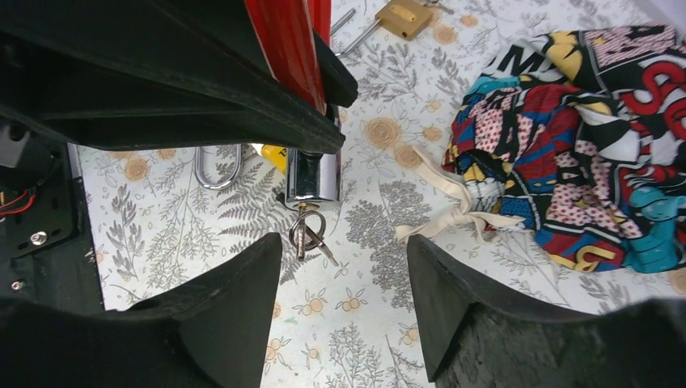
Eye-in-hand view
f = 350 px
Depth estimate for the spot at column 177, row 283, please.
approx. 35.1 centimeters
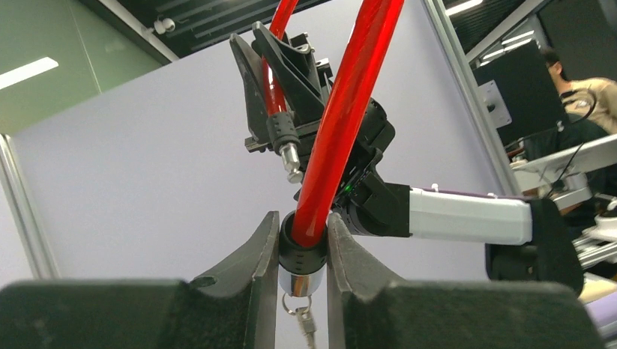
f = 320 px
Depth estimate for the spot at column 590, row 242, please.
approx. 113.4 centimeters
